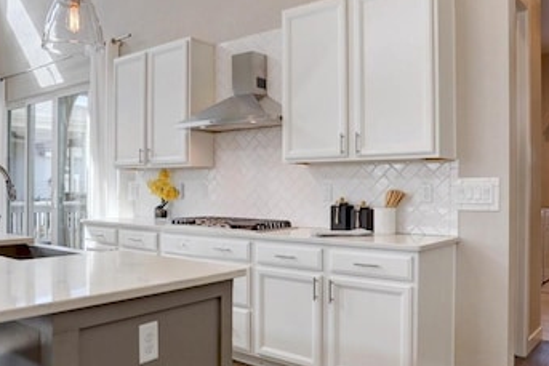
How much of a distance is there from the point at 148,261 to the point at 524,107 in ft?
10.0

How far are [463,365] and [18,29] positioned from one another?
21.2ft

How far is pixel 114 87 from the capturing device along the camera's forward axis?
487 cm

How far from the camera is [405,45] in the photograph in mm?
3129

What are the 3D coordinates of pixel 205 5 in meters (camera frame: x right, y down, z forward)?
(-0.60, -1.53, 4.59)

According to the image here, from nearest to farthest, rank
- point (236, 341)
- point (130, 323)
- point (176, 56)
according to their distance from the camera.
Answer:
point (130, 323) < point (236, 341) < point (176, 56)

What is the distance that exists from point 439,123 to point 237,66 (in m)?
1.57

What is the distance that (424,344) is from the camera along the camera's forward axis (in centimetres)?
294

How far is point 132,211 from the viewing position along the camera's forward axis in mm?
5226

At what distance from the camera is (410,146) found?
123 inches

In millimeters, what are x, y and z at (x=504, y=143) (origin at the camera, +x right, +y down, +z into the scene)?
(1269, -224, 3198)

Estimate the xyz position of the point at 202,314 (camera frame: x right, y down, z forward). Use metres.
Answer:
(-0.25, 0.46, 1.86)

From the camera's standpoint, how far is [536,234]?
14.7ft

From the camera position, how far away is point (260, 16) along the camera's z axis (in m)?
4.23

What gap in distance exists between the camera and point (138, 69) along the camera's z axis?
4555mm

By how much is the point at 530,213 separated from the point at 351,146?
1644 millimetres

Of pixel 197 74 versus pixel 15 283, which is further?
pixel 197 74

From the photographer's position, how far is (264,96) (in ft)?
13.2

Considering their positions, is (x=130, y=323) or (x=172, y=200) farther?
(x=172, y=200)

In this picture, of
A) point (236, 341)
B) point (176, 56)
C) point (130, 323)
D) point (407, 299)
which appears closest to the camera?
point (130, 323)

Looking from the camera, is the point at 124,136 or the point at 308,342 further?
the point at 124,136

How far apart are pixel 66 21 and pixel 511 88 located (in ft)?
8.06

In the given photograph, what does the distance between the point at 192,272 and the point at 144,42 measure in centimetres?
372
